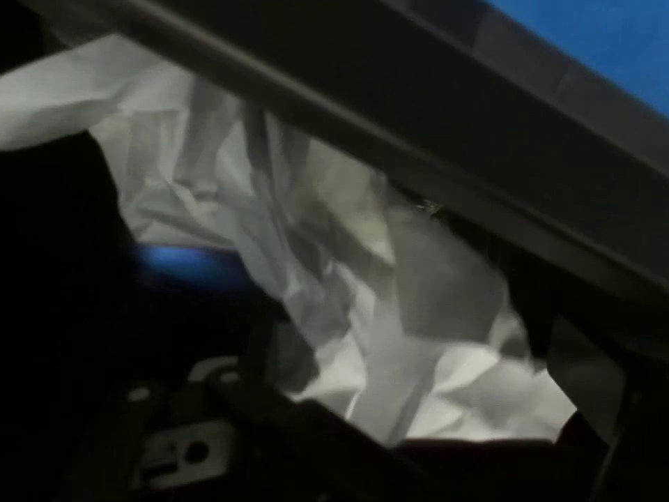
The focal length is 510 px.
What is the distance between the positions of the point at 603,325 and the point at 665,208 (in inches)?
2.53

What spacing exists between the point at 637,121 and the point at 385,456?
0.221 ft

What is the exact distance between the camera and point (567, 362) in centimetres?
15.1

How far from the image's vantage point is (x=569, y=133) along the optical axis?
8.1 cm

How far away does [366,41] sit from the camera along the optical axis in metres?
0.07

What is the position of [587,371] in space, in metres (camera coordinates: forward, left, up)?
(0.141, -0.068, -0.033)

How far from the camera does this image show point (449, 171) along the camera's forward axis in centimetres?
7.8

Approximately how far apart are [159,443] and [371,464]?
4.4 cm

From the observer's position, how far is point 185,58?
0.248 feet

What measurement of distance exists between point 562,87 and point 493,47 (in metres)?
0.01

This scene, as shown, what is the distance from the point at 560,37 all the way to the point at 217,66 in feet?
0.17

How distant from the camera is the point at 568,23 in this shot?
0.260ft

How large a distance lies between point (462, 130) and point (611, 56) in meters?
0.03

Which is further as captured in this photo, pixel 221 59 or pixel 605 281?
pixel 605 281

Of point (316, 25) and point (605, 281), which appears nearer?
point (316, 25)

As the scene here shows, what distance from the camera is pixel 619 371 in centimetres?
12.7

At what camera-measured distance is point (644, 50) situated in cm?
8.3

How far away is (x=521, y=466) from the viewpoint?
9.1 cm

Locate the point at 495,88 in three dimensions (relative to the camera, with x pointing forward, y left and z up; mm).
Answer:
(77, -24, 24)

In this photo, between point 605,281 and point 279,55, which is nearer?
point 279,55

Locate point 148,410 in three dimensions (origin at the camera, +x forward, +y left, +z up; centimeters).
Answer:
(10.0, 3.7, -3.1)
